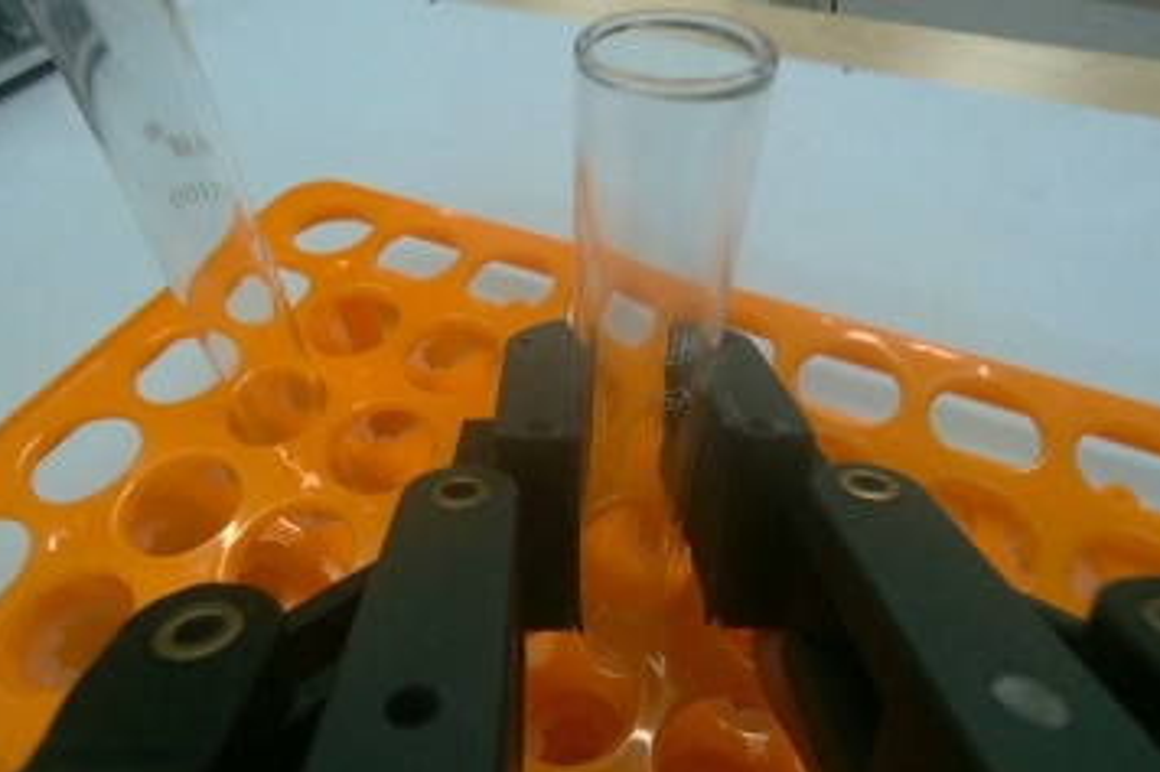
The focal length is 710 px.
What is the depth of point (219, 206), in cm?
10.0
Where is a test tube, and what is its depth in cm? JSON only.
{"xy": [115, 40], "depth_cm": 8.2}
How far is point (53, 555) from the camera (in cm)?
10.6
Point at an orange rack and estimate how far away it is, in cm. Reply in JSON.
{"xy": [210, 509], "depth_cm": 11.4}
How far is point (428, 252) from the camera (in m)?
0.157
